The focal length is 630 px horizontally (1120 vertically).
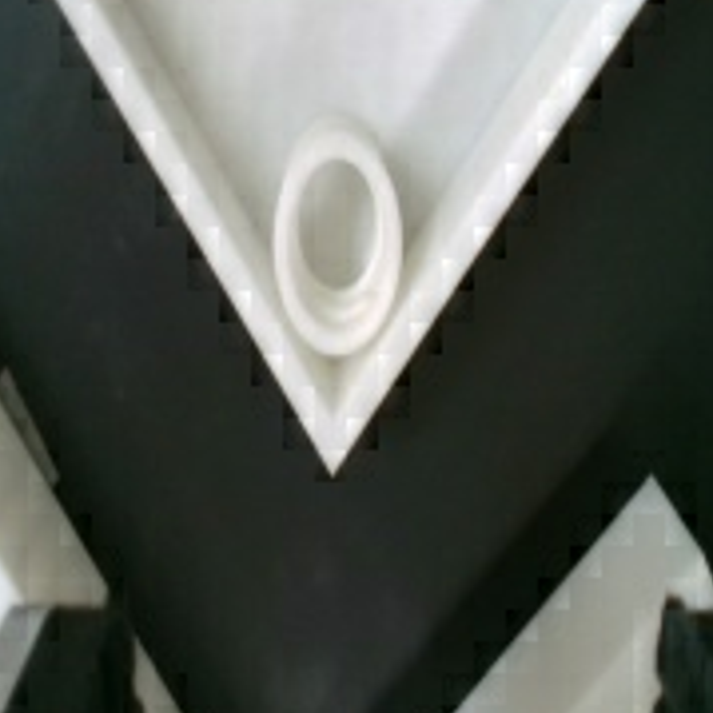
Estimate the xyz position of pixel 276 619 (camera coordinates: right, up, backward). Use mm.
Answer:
(-21, -39, -169)

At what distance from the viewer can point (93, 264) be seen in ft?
0.495

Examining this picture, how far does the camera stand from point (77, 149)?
0.478 ft

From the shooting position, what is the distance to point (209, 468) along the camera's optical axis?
0.527 feet

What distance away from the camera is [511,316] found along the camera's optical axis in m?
0.152

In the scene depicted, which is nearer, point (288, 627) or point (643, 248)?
point (643, 248)

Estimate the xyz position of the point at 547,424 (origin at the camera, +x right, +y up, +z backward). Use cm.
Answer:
(4.7, -0.9, -15.7)

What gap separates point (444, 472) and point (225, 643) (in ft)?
0.211

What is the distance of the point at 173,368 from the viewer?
0.156 meters

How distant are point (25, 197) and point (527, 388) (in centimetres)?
12.3

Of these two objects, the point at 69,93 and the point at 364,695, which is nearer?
the point at 69,93

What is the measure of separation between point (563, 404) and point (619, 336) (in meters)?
0.016

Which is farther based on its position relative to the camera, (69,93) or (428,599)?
(428,599)

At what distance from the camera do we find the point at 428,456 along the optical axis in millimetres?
159

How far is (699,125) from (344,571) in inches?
4.10

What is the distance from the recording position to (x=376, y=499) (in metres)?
0.161

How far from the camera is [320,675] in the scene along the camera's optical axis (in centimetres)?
17.2
